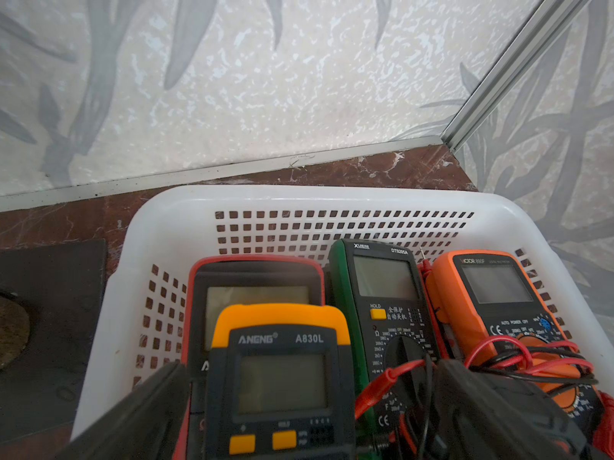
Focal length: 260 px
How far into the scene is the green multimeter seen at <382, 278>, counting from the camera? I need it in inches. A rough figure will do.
9 in

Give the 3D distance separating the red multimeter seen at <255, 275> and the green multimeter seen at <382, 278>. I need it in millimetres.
118 mm

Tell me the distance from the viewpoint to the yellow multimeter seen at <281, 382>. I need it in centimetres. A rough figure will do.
12 cm

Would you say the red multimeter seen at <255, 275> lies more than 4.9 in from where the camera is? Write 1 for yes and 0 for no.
1

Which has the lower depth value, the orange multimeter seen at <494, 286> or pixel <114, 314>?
pixel <114, 314>

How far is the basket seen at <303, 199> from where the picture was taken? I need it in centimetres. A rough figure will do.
21 cm

